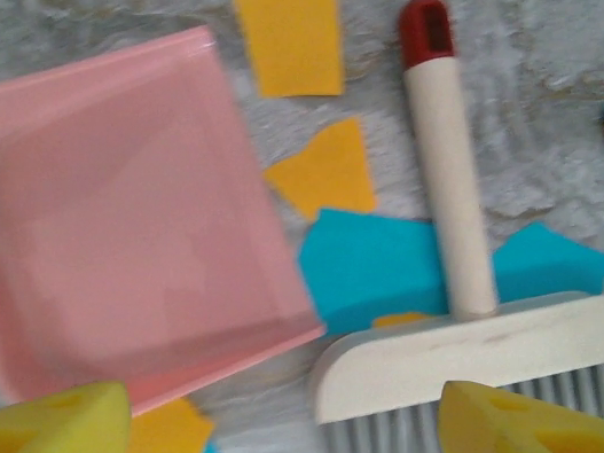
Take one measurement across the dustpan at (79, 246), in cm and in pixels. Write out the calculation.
Physical size ≈ 15.2 cm
Edge pixels: (16, 79), (141, 410)
Apparent size = √((141 - 16)² + (410 - 79)²) = 354 px
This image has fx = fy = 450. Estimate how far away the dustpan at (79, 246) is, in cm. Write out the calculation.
Distance from the camera = focal length × physical size / apparent size = 450 × 15.2 / 354 = 19.3 cm
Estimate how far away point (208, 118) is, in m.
0.21
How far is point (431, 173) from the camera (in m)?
0.21
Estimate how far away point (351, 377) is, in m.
0.19
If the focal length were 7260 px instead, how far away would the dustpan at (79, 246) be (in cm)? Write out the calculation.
Distance from the camera = focal length × physical size / apparent size = 7260 × 15.2 / 354 = 311.7 cm
